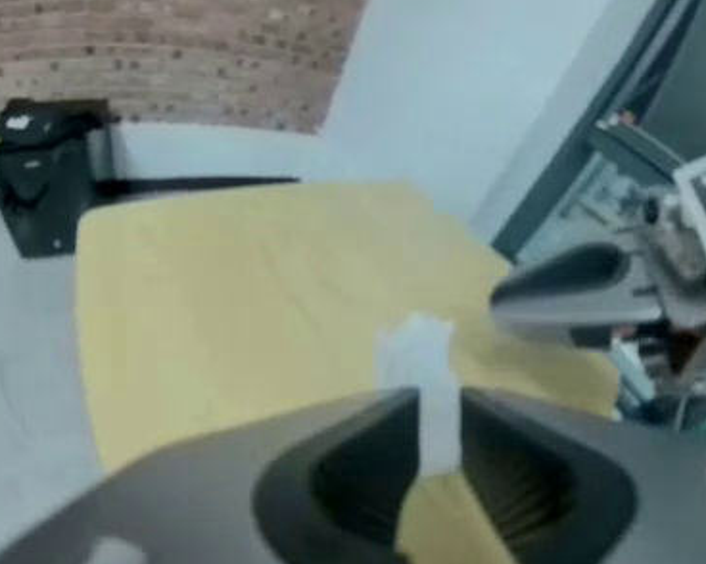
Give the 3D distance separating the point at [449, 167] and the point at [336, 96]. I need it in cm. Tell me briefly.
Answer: It's about 96.2 centimetres.
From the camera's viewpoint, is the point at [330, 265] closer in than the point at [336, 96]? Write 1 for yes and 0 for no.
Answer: 1
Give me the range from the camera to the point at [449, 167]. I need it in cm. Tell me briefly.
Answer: Depth: 86.3 centimetres.
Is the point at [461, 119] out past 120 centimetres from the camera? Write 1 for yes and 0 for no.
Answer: 0
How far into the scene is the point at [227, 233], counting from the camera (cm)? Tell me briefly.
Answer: It's roughly 38.5 centimetres from the lens.
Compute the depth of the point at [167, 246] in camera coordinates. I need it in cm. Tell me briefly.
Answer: Depth: 34.3 centimetres.
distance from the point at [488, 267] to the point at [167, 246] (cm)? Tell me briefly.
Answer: I'd say 49.0 centimetres.
